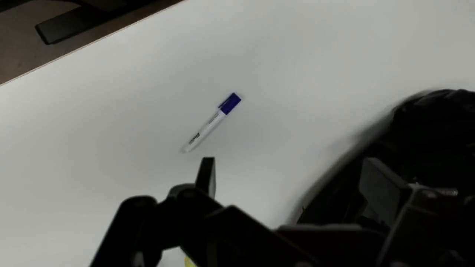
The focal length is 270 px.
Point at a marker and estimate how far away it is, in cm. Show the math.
Position in the image: (233, 99)
Edges: (184, 151), (237, 95)
Size in the image = sqrt((237 - 184)**2 + (151 - 95)**2) = 77 px
Physical size ~ 13.8 cm
Depth = focal length * physical size / size in the image = 270 * 13.8 / 77 = 48.4 cm
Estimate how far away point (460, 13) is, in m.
0.523
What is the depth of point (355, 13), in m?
0.477
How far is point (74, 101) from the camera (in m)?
0.423
